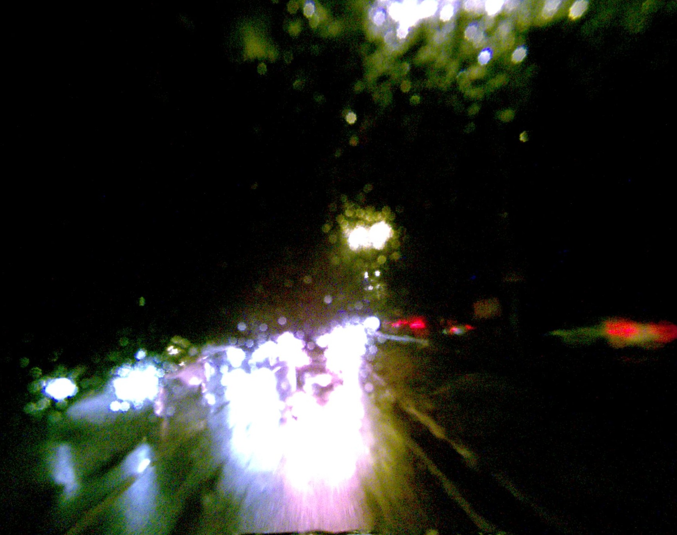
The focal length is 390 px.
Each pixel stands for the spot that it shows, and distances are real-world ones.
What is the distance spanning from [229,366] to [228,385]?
7.23 m

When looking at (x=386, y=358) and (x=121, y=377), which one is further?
(x=386, y=358)

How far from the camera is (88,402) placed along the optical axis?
6.07 m

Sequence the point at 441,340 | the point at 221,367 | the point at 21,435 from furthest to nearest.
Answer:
the point at 221,367 > the point at 441,340 > the point at 21,435

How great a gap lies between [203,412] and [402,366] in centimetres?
770

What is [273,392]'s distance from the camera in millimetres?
10181

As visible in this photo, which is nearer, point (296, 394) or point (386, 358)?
point (296, 394)

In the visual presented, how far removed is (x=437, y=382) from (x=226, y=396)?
5.53m

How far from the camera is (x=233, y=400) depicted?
920cm

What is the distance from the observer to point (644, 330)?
46.4ft

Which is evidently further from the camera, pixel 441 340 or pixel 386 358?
pixel 386 358

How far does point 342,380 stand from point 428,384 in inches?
144

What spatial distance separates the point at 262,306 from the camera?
5659 centimetres

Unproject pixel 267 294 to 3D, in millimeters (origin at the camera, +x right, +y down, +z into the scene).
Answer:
(-12714, 4747, 68442)

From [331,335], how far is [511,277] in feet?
19.8

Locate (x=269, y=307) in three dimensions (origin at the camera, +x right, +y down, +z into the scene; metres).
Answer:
(-12.20, 6.91, 67.79)

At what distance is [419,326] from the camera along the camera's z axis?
6576 cm

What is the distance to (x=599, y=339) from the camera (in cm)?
1590

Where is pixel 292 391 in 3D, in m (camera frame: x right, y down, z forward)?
(-1.36, 3.67, 11.16)

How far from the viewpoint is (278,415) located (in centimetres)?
734

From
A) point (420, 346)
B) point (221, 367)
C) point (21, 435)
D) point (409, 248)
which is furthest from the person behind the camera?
point (221, 367)

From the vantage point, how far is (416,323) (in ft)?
217

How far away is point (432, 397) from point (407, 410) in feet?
3.09
